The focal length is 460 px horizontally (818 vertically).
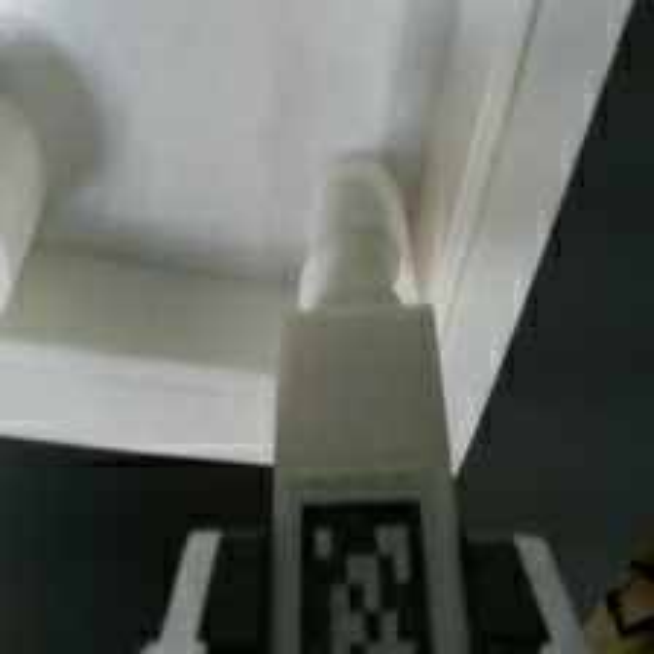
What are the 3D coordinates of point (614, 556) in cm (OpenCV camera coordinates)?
(16.3, 7.6, 26.7)

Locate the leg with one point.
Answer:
(366, 439)

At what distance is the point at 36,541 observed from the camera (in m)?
0.228

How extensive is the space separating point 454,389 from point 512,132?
5.6 centimetres

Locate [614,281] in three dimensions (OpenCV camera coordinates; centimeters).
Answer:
(10.9, -0.9, 17.9)

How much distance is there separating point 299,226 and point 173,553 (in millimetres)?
139

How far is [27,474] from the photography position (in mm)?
205

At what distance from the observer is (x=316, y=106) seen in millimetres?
139

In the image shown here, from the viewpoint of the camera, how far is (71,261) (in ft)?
0.505

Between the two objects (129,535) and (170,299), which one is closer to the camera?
(170,299)

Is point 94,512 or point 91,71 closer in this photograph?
point 91,71

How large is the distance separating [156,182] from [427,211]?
8.7cm

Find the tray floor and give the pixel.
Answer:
(205,176)

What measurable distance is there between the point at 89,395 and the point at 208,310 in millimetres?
41

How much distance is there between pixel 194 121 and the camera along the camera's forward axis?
13.9cm

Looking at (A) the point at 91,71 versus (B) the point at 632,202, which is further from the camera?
(B) the point at 632,202

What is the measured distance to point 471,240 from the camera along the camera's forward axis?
0.435ft

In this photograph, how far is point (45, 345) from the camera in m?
0.146

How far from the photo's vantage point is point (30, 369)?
146 millimetres
